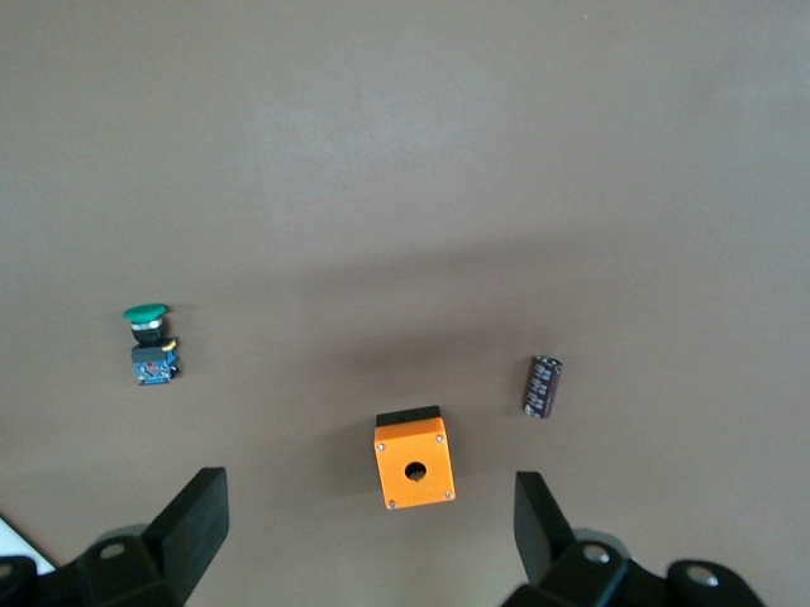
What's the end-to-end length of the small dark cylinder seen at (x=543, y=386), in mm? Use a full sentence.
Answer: The physical length of the small dark cylinder seen at (x=543, y=386) comes to roughly 68 mm.
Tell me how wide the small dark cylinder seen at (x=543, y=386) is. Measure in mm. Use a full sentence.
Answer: For the small dark cylinder seen at (x=543, y=386), the width is 33 mm.
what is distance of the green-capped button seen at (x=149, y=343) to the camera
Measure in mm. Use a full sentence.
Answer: The distance between the camera and the green-capped button seen at (x=149, y=343) comes out to 491 mm.
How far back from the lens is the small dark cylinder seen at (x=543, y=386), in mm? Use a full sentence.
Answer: From where the picture was taken, the small dark cylinder seen at (x=543, y=386) is about 516 mm away.
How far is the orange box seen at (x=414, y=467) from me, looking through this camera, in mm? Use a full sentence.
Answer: Looking through the camera, the orange box seen at (x=414, y=467) is about 505 mm away.
